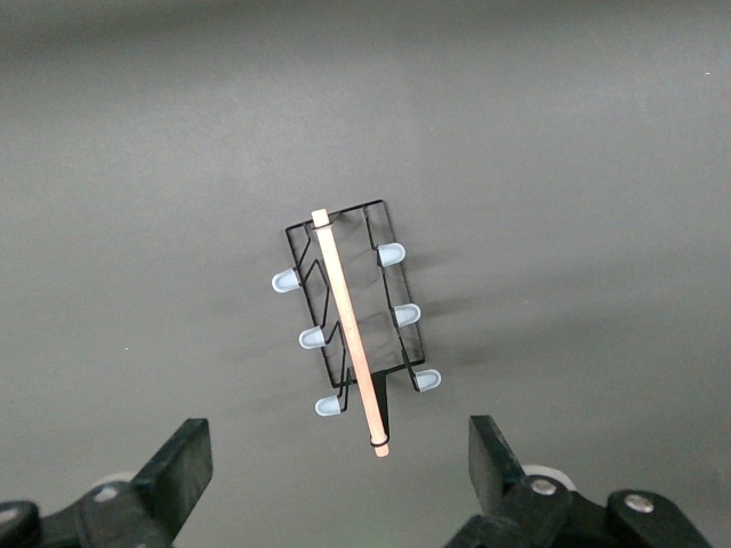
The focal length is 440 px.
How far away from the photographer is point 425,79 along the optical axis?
547 millimetres

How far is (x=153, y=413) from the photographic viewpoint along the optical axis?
62.2 cm

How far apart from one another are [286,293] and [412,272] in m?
0.17

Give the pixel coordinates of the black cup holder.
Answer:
(382,395)

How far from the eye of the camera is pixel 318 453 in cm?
63.3

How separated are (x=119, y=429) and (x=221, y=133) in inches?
17.31

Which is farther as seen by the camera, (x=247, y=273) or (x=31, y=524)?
(x=247, y=273)

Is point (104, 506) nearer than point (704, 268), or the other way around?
point (104, 506)

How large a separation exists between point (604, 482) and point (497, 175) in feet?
1.55

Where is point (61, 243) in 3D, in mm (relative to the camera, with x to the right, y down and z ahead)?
(-408, -47, 581)

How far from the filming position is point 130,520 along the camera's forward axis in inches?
3.74

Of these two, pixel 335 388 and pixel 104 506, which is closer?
pixel 104 506

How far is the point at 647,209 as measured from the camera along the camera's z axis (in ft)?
1.88

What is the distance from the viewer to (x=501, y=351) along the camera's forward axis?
23.88 inches

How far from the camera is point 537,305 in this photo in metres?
0.60

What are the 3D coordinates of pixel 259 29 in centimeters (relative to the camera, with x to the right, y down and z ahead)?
(-13.3, -30.5, 53.7)

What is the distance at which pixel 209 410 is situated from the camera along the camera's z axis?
2.039 ft

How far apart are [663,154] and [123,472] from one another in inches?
33.78
